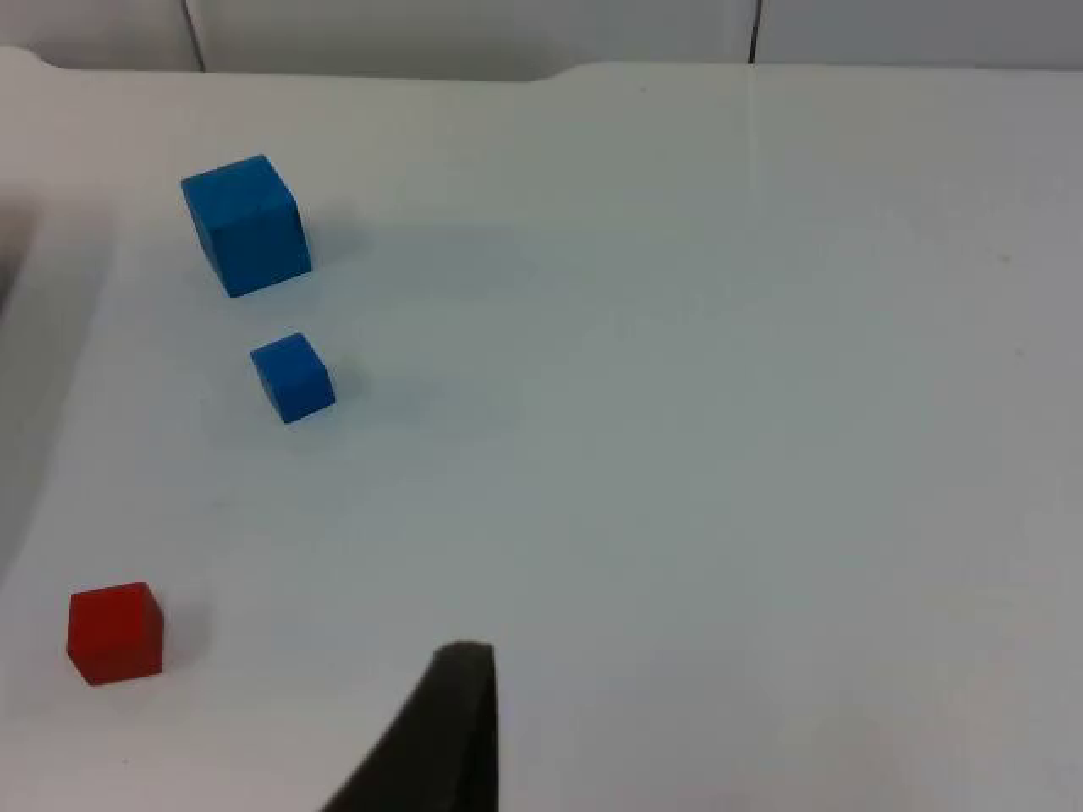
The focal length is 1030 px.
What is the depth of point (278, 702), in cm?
42.3
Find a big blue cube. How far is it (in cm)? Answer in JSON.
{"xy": [247, 227], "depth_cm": 55.0}
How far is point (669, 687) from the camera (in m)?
0.424
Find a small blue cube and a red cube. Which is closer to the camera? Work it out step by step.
Small blue cube: pixel (293, 376), depth ≈ 50.7 cm
Red cube: pixel (115, 633), depth ≈ 41.3 cm
Compare the depths: 41.3 < 50.7
Closer to the camera: red cube
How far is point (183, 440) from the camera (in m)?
0.516
